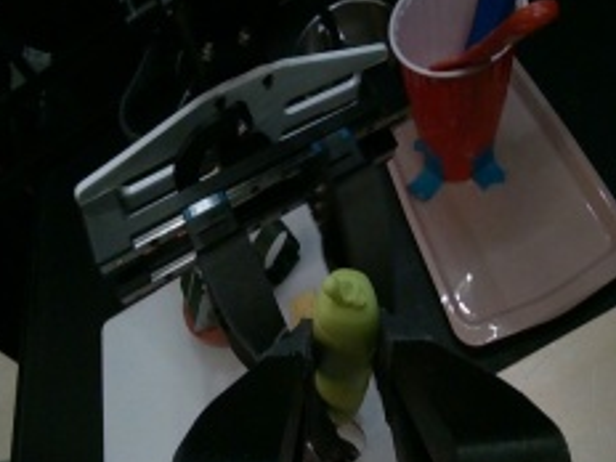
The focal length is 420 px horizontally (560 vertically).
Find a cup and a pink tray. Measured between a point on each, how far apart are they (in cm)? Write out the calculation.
Cup: at (458, 115), depth: about 31.5 cm
Pink tray: at (505, 258), depth: about 34.1 cm
Offset across the image: about 9.3 cm
Depth offset = 34.1 - 31.5 = 2.6 cm
Distance = sqrt(offset across the image^2 + depth offset^2) = sqrt(9.3^2 + 2.6^2) = 9.7 cm
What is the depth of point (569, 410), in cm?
28.6
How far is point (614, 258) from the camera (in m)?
0.312
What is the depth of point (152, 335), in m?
0.412
